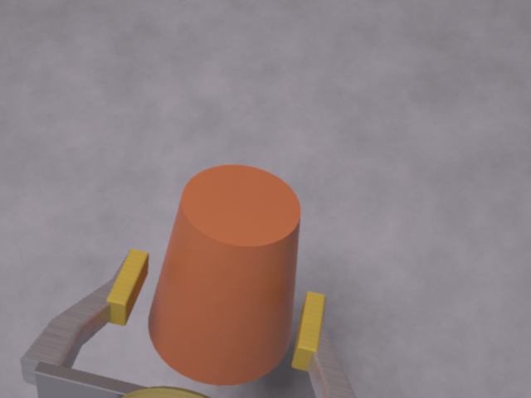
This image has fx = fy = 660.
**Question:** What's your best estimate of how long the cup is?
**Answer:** 11.3 centimetres

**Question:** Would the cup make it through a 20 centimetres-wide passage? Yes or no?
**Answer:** Yes

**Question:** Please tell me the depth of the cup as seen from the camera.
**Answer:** 29.5 centimetres

